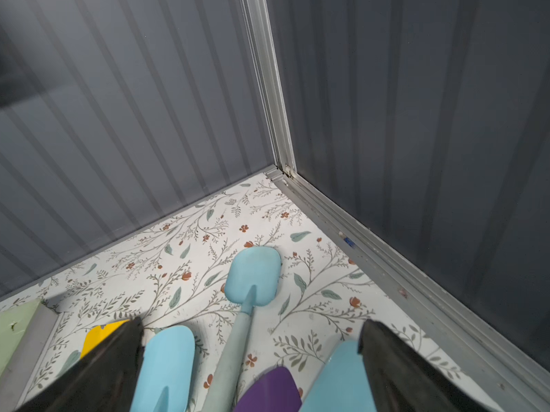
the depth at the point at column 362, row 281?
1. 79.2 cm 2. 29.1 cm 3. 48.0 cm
2. 29.1 cm
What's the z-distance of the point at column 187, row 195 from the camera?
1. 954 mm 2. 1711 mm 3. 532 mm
3. 532 mm
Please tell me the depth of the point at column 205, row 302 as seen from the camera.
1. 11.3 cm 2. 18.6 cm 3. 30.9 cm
3. 30.9 cm
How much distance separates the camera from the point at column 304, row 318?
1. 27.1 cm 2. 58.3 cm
1. 27.1 cm
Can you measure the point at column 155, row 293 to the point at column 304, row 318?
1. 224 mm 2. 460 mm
1. 224 mm
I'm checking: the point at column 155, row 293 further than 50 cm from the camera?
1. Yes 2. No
2. No
